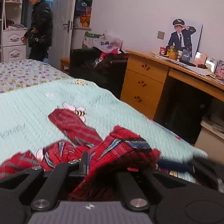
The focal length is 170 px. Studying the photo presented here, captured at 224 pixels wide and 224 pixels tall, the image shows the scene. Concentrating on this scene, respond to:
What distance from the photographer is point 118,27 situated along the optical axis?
198.7 cm

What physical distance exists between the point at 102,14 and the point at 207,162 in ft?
8.006

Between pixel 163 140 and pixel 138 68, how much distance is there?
891mm

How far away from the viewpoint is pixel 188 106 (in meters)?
1.340

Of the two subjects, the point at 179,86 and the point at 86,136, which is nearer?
the point at 86,136

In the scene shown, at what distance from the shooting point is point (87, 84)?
3.303ft

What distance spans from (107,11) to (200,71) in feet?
5.212

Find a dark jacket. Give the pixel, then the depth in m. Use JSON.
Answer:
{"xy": [39, 25], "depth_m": 1.728}

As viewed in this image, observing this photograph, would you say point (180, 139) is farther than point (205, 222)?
Yes

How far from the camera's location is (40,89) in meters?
0.869

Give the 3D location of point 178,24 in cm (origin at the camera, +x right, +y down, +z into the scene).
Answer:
(71.6, -90.5, 145.8)

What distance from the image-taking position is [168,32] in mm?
1557

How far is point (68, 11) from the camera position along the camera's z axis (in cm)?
223.2

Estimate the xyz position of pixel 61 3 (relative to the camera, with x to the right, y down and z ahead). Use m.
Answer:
(-0.807, -1.886, 2.325)

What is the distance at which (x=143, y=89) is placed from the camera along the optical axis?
4.649 feet

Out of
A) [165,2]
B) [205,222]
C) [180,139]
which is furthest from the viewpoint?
[165,2]

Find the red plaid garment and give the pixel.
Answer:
(121, 149)

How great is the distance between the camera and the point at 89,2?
2.200m

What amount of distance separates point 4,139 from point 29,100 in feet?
1.017

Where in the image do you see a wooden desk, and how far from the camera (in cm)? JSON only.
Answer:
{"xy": [170, 74], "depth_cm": 119.6}
